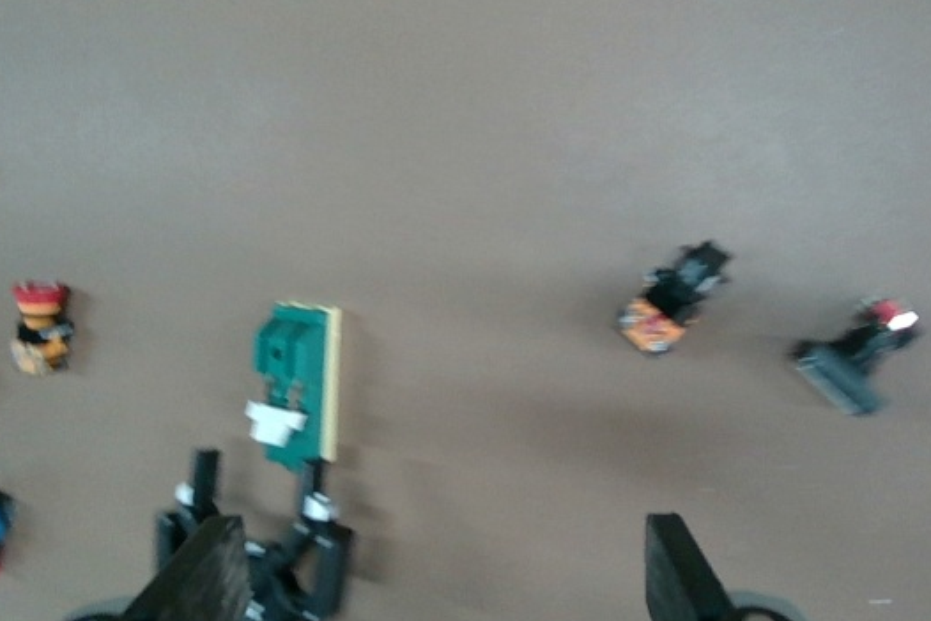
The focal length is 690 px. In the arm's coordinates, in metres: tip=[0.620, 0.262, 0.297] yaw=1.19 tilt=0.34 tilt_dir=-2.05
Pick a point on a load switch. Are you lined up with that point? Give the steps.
Load switch: at (298, 381)
Spot straight below the gripper: (621, 343)
Error right in the image ≈ -0.217 m
Error up in the image ≈ -0.030 m
Image right, in the arm's axes = (cos(yaw), sin(yaw)) = (cos(1.19), sin(1.19)) = (0.372, 0.928)
Image up, in the arm's axes = (-sin(yaw), cos(yaw)) = (-0.928, 0.372)
Move = error right * image right + error up * image up = -0.217 * (0.372, 0.928) + (-0.030) * (-0.928, 0.372) = (-0.053, -0.213) m
Target = tip + move = (0.620, 0.262) + (-0.053, -0.213) = (0.567, 0.049) m
Length of the move = sqrt((-0.053)^2 + (-0.213)^2) = 0.219 m
Lined up (within 0.02 m)? 0.219 >= 0.02, so no
